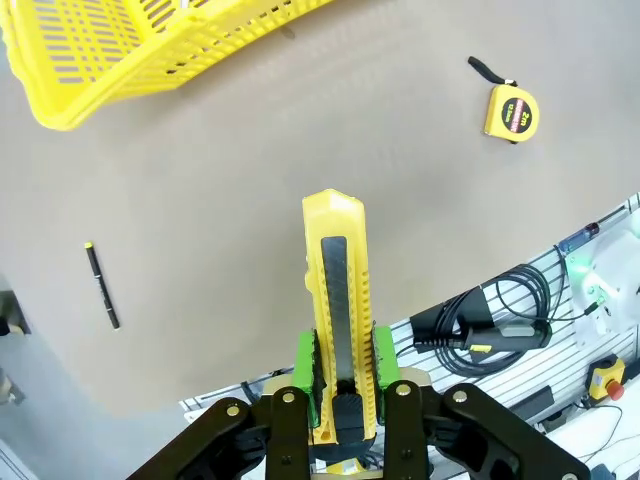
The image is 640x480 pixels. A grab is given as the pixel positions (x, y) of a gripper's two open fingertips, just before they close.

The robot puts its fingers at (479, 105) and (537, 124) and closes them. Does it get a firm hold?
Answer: Yes

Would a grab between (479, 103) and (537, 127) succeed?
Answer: Yes

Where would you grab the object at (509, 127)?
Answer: [[475, 106], [540, 124]]

